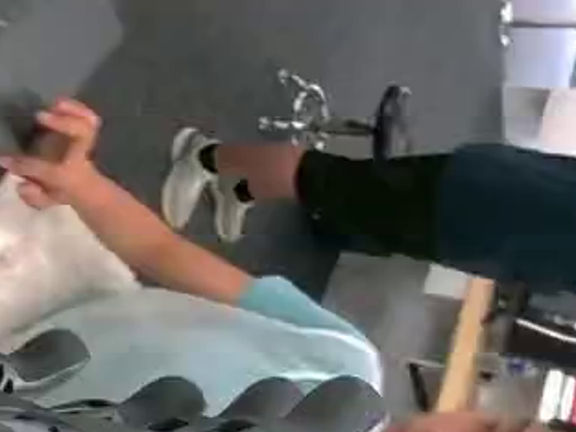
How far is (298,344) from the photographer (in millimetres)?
903

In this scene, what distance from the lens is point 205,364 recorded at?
866 millimetres

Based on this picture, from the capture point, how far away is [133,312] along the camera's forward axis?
0.93 metres

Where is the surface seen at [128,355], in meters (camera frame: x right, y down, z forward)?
(-0.179, 0.154, 0.879)

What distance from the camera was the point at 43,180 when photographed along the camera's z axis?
27.83 inches

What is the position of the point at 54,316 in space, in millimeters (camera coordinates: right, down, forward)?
(-291, 125, 969)

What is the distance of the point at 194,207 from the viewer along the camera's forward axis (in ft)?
8.12

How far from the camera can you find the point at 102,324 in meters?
0.92

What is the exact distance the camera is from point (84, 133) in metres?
0.72

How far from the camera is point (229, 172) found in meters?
2.37

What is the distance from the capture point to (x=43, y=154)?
0.71 m

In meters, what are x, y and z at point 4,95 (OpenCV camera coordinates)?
(-0.249, -0.106, 0.671)
